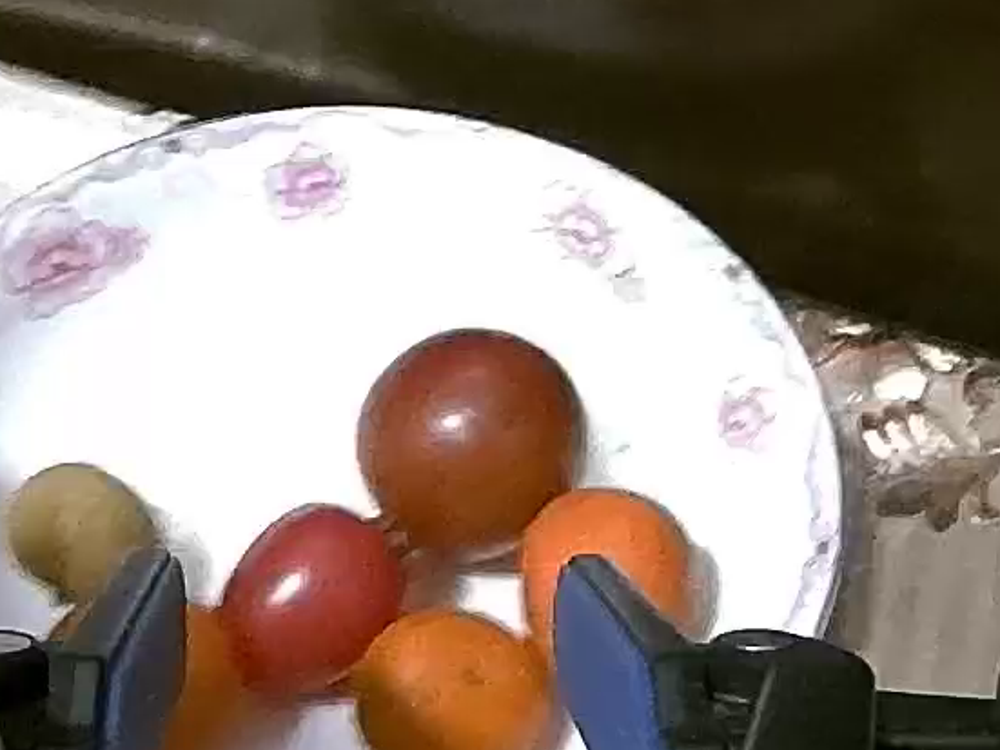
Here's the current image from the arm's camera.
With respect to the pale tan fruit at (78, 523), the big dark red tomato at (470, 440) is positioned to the right in the frame.
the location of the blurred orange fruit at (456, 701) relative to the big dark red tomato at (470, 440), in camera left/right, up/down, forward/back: 0 cm to the left, 4 cm down and 2 cm back
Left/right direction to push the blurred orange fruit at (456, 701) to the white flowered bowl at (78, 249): left.
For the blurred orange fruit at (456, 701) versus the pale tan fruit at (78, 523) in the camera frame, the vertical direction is down.
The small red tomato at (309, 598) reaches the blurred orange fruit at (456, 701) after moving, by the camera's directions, 2 cm to the right, 1 cm down and 1 cm back.
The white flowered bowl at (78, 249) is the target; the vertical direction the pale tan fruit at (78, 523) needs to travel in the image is up.
